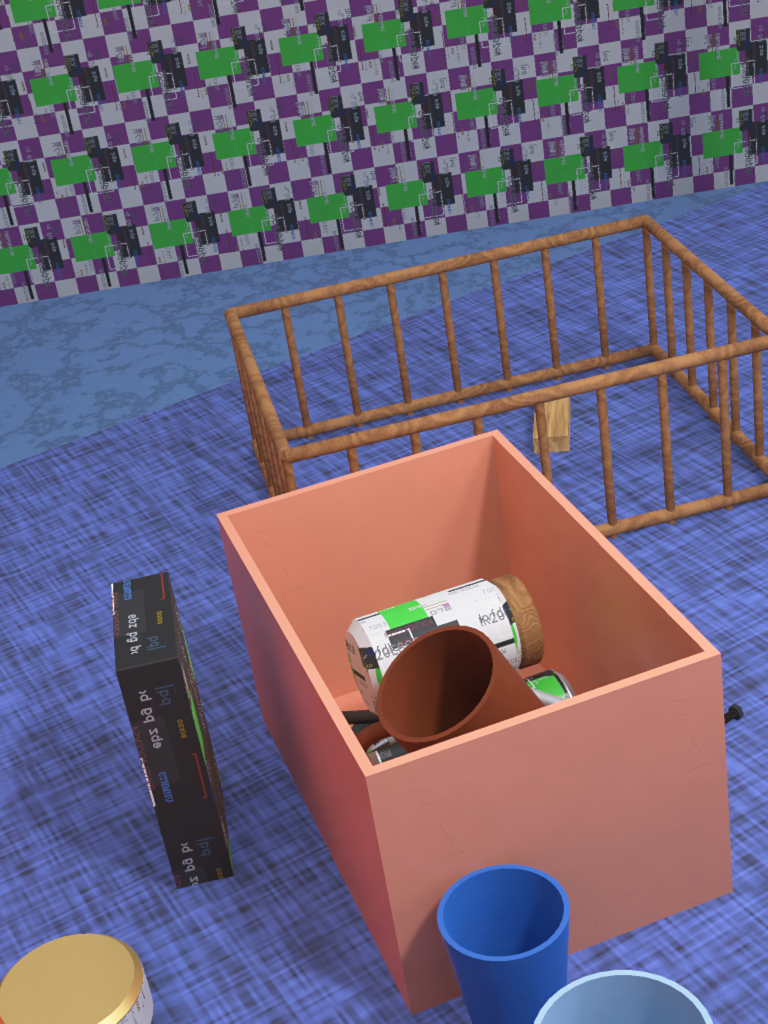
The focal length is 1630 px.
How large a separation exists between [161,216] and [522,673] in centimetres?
297.7

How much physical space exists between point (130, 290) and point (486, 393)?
2.600 meters

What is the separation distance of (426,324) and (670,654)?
83.8 cm

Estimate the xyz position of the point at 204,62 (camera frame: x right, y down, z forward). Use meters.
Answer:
(-0.414, -1.037, 3.758)

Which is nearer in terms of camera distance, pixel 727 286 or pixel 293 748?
pixel 293 748

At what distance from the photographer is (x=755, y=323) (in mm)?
1266

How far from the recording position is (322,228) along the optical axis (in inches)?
156.59

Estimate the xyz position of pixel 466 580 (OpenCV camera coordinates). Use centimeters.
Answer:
(5.8, 4.8, 114.6)

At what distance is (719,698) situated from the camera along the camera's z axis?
2.853 ft

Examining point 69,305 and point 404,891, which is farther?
point 69,305

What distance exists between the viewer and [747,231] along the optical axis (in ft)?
5.841

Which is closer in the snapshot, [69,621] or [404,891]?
[404,891]

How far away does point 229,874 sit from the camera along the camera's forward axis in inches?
39.81

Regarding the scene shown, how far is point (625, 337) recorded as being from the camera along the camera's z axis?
1.595 metres

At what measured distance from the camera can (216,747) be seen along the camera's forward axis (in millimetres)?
1128

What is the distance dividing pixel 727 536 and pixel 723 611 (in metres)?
0.102

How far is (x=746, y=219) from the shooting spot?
1.810 m
